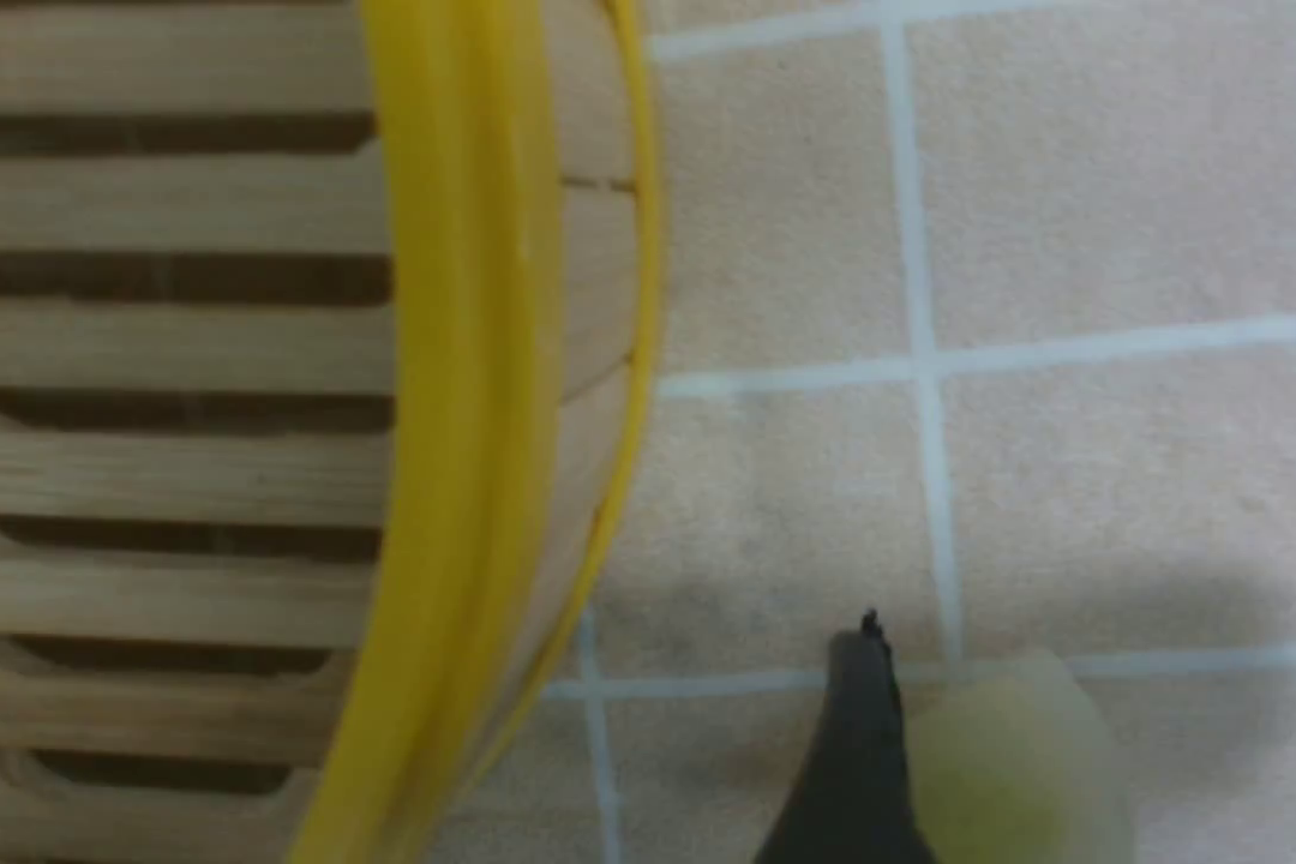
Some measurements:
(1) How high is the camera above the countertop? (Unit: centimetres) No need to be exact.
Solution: 13cm.
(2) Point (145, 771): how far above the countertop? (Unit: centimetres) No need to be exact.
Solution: 2cm.
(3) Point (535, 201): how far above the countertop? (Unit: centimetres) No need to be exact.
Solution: 6cm.
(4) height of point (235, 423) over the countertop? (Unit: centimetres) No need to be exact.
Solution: 2cm.
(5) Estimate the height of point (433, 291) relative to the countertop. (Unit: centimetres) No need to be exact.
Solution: 6cm.
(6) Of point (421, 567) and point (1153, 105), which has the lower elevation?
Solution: Point (1153, 105).
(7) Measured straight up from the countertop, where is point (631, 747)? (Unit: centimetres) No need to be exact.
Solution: 0cm.
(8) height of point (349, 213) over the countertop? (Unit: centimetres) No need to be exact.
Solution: 3cm.
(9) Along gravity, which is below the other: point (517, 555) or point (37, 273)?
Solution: Point (37, 273).
